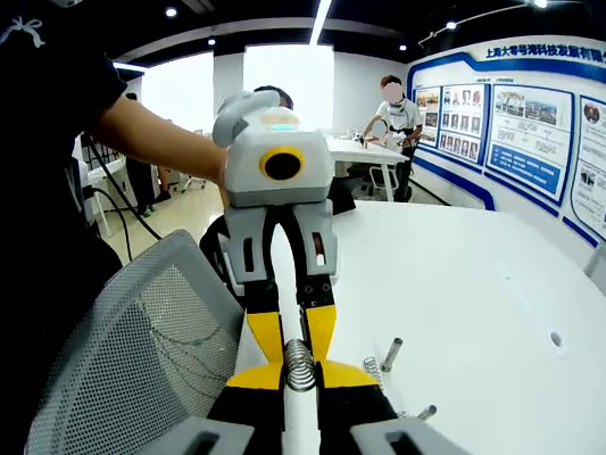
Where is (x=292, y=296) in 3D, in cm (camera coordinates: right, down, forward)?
(-1.7, 11.5, 39.1)

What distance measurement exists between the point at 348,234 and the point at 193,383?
0.481 meters

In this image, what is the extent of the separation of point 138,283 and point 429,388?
372 millimetres

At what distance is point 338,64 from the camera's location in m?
3.713

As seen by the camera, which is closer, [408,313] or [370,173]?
[408,313]

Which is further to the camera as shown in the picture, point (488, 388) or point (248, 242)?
point (488, 388)

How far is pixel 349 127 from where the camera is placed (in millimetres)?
4197

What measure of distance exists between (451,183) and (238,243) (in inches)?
142.31

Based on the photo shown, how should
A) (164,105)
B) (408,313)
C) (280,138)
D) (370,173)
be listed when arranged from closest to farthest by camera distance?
(280,138), (408,313), (370,173), (164,105)

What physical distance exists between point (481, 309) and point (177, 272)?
509 mm

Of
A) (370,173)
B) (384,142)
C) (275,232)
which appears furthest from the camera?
(384,142)

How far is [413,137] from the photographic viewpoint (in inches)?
90.73

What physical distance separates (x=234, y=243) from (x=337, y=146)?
98.88 inches

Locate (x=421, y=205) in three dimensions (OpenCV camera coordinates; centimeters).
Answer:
(44.6, -9.1, 83.1)

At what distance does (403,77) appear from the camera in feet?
12.416

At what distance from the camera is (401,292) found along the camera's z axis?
0.398 meters

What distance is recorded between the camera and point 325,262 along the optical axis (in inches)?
6.62

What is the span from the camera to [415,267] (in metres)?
0.468

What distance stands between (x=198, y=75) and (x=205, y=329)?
4927 mm

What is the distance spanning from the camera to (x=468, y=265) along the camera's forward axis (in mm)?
473

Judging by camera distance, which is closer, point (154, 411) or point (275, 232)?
point (154, 411)

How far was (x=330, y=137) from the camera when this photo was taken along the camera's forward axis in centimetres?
393.0

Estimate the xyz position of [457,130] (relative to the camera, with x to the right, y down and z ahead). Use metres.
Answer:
(2.146, -1.417, 2.666)
